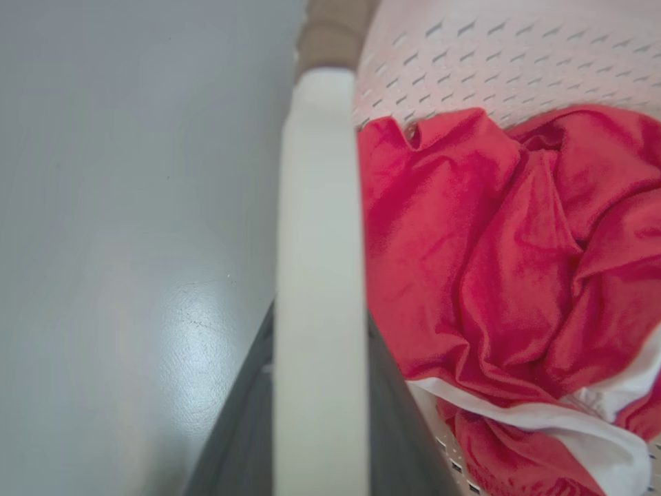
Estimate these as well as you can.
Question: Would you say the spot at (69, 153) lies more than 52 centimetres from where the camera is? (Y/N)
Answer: N

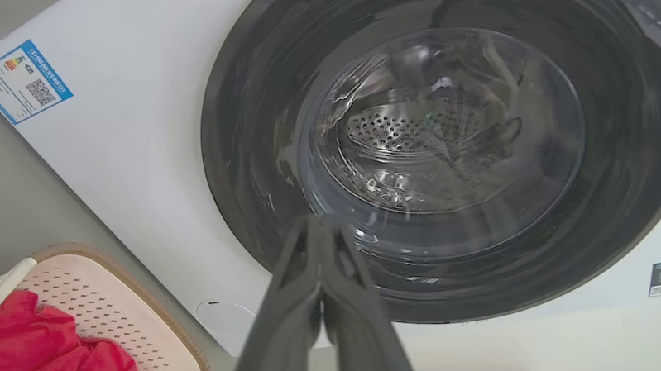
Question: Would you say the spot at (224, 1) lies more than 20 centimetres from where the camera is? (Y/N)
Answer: Y

